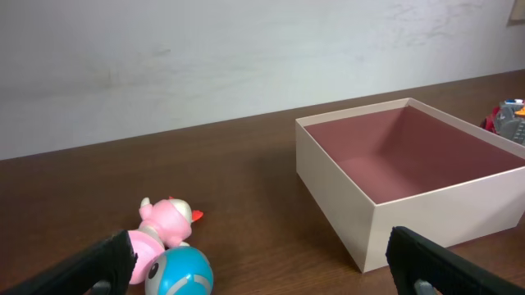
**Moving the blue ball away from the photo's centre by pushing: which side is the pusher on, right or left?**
right

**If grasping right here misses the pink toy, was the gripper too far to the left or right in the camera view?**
right

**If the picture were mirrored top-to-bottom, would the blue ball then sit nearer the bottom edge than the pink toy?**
no

